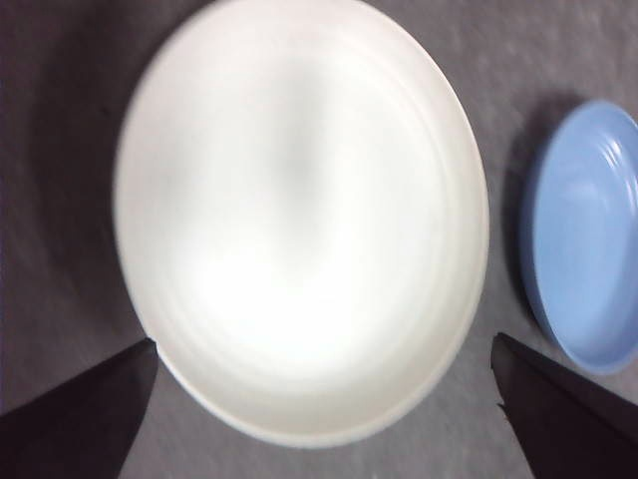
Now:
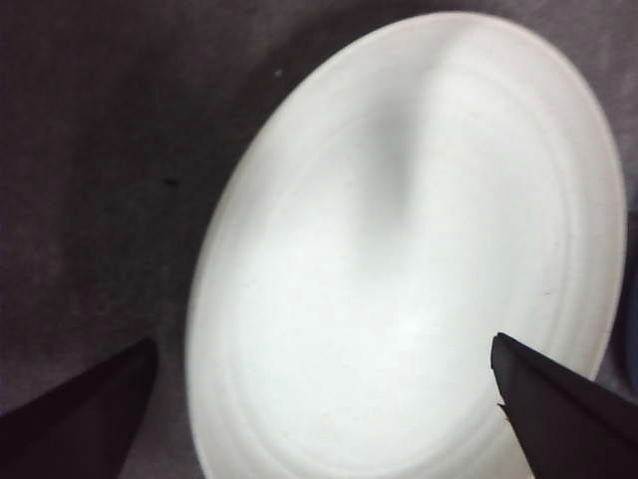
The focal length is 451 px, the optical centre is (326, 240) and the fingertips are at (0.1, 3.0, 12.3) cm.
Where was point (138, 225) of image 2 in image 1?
[81, 142]
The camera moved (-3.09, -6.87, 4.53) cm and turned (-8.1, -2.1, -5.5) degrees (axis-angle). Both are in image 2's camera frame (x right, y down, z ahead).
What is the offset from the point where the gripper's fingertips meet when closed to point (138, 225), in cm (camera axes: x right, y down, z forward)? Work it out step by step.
Match in image 1: (81, 142)
Lens distortion: small
Corrected for the turn = (81, 142) rotated by (8.1, 2.1, 5.5) degrees = (105, 52)
Parallax in y = 52 - 225 = -173 px
Pixels from centre = 52 - 240 = -188 px
Depth = (focal length · move down - pixels from centre · move ahead) / parallax = (451 · (-6.87) - (-188) · 4.53) / (-173) = (-3098.37 - (-851.64)) / (-173) = -2246.73 / (-173) = 13.0 cm
Right of the camera = (x - centre x) · depth / focal length = (138 - 326) · 13.0 / 451 = -5.4 cm
Down from the camera = (y - centre y) · depth / focal length = (225 - 240) · 13.0 / 451 = -0.4 cm
From the fingertips = (right, down, depth) - fingertips = (-5.4, -0.4, 13.0) - (0.1, 3.0, 12.3) = (-5.5, -3.4, 0.7) cm
If I closed now, would that point be between the fingertips? no
